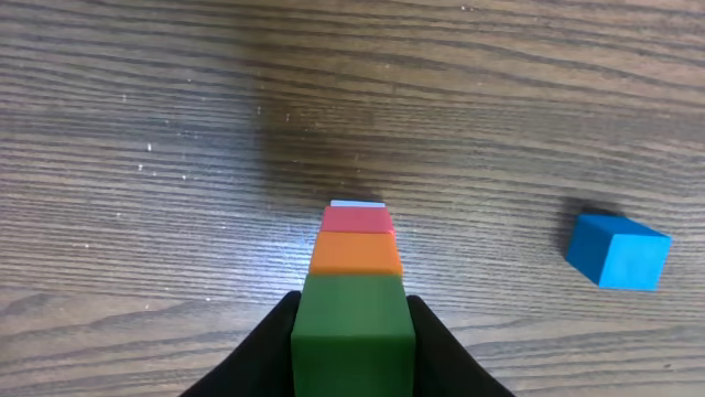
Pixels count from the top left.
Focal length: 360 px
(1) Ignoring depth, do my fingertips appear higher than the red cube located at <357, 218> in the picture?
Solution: no
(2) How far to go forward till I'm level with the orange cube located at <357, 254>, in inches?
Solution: 0.5 inches
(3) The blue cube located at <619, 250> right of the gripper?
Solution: yes
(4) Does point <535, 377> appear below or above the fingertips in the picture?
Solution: below
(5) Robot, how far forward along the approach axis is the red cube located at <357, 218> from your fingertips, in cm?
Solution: 3.9 centimetres
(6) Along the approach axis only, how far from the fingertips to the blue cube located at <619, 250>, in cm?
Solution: 5.5 centimetres
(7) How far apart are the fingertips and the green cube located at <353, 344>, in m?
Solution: 0.027 metres
